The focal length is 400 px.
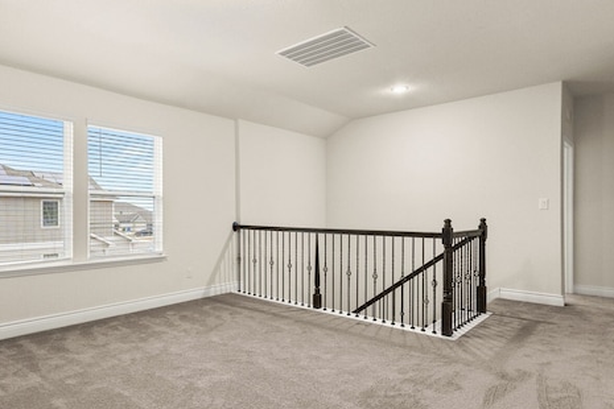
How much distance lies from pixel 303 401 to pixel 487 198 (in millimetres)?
4045

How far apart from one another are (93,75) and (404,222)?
178 inches

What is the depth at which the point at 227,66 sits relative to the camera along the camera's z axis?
4.07 metres

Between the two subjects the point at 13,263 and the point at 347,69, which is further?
the point at 347,69

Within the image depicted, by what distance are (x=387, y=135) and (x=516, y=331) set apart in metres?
3.32

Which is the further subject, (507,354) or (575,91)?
(575,91)

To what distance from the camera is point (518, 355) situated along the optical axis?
3.23 metres

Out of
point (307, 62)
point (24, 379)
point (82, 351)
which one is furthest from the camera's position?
point (307, 62)

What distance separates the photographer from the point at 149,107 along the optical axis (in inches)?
178

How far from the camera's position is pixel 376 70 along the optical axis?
14.3 ft

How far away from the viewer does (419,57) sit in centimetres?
402

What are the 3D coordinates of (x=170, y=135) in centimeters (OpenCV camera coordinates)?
(-165, -84, 474)

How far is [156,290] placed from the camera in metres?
4.54

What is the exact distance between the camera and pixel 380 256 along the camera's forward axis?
6396 millimetres

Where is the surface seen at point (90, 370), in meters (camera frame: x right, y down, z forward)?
(-1.54, 1.18, 2.71)

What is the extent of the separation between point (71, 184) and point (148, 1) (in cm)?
206

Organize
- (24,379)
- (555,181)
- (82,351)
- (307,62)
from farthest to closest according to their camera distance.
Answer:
(555,181)
(307,62)
(82,351)
(24,379)

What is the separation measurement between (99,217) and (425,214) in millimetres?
4303

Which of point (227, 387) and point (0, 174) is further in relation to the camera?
point (0, 174)

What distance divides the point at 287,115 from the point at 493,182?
2.84m

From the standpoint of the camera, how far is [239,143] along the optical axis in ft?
18.2

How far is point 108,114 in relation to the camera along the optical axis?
414 centimetres

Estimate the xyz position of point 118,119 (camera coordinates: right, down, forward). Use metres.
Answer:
(-2.07, -0.93, 4.22)
